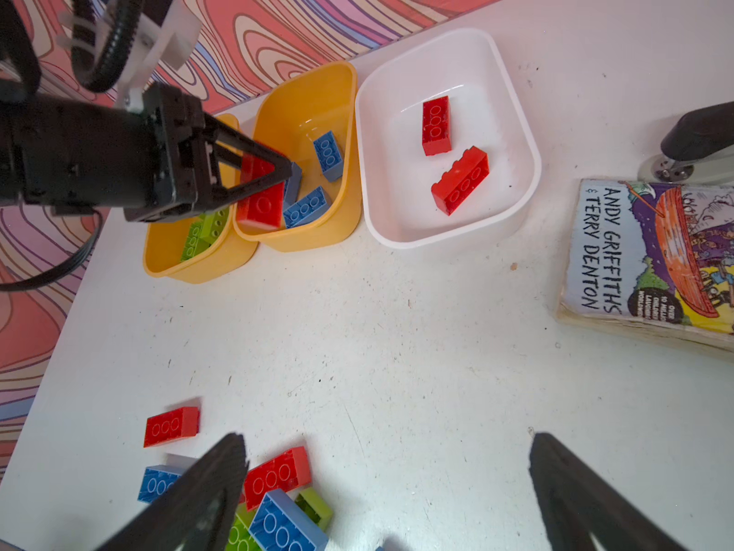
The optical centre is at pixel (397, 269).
[request] Please state where the stapler is relative to the camera as three numbers (x, y, z) in meters, using axes x right, y down, z forward.
[reply] (0.253, -0.082, 0.236)
